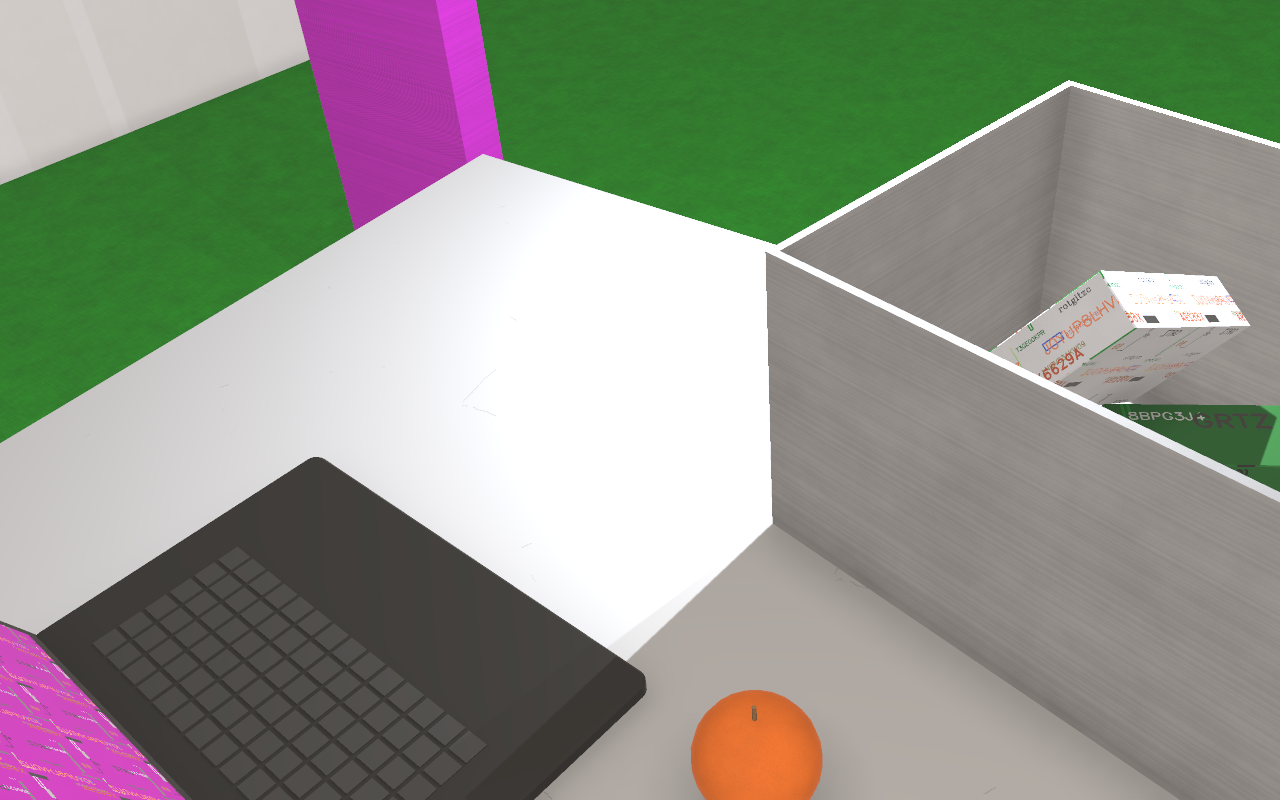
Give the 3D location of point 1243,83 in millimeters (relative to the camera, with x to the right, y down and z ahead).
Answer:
(1409, -739, 2877)

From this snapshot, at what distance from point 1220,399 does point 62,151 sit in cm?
296.4

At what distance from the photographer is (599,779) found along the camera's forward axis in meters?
0.704

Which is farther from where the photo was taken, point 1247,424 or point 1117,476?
point 1247,424

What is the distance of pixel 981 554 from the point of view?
0.695m

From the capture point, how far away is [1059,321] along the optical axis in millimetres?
691

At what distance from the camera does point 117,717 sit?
75.4 centimetres

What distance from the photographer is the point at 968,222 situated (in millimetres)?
843

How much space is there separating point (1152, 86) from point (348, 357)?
2.457 m

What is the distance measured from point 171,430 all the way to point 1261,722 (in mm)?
800

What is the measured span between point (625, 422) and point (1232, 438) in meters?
0.424

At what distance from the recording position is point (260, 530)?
87.6cm

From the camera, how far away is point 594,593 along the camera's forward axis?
0.817 metres

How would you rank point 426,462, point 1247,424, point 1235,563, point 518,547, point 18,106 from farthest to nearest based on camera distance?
point 18,106
point 426,462
point 518,547
point 1247,424
point 1235,563

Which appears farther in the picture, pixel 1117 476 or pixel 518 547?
pixel 518 547

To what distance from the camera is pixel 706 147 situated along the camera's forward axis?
285.5cm

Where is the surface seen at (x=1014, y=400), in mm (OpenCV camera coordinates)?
(188, 0, 619)

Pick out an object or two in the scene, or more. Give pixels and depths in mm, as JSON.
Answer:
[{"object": "laptop", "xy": [305, 668], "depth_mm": 771}]
